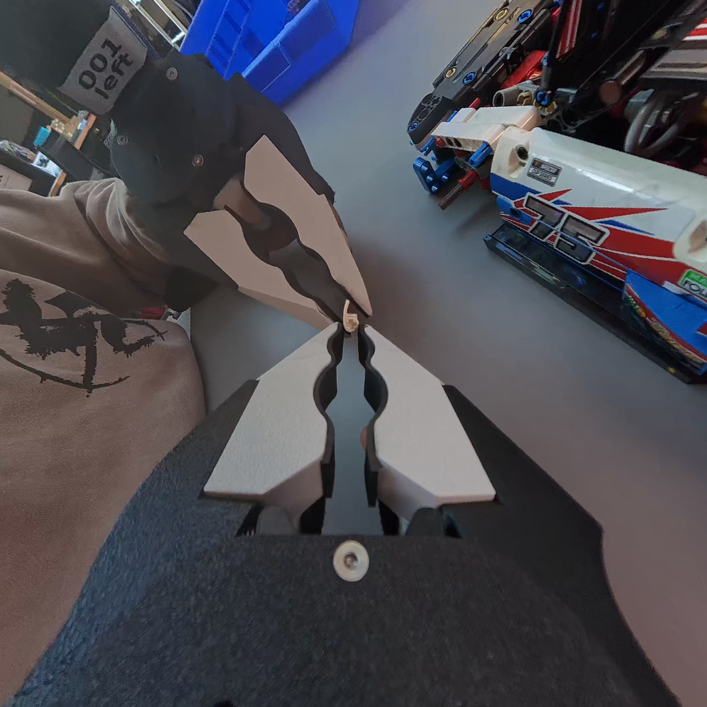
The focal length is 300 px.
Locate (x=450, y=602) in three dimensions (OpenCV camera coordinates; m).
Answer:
(0.015, 0.038, 0.045)

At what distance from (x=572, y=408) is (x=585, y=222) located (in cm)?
6.7

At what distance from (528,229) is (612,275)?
40 millimetres

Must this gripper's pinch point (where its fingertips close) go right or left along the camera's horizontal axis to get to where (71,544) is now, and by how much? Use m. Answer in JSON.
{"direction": "left", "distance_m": 0.165}

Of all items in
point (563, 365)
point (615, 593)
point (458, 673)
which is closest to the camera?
point (458, 673)

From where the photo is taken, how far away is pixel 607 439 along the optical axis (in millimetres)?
105

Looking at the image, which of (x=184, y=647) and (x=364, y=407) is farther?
(x=364, y=407)

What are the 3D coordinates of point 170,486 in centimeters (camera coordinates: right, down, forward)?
(-4.0, 2.9, 6.5)

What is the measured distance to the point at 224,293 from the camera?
0.32 meters

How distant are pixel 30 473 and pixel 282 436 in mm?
215

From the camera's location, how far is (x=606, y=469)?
10.3cm

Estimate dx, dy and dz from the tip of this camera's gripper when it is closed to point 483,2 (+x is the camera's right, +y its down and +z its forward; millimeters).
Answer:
(95, -242, 64)

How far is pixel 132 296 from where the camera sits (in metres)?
0.34

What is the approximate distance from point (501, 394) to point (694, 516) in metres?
0.06

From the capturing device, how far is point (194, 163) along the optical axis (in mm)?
148

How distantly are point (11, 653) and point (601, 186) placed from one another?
1.015 ft

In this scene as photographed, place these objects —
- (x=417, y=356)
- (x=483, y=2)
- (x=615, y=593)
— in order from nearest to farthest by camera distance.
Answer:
1. (x=615, y=593)
2. (x=417, y=356)
3. (x=483, y=2)

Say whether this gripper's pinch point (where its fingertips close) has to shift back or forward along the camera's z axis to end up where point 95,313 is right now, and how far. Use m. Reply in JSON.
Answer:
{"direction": "forward", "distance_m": 0.116}

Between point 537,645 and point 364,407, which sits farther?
point 364,407

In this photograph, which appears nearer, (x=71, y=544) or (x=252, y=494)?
(x=252, y=494)

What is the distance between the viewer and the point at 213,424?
8.0 centimetres

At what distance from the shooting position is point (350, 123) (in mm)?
277

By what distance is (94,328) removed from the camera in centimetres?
26.1

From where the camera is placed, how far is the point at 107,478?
20.2cm

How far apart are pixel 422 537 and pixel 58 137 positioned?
3.87 m

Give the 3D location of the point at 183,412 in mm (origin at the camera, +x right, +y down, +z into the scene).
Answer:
(-145, 50, 253)

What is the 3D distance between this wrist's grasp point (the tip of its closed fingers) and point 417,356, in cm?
3.9
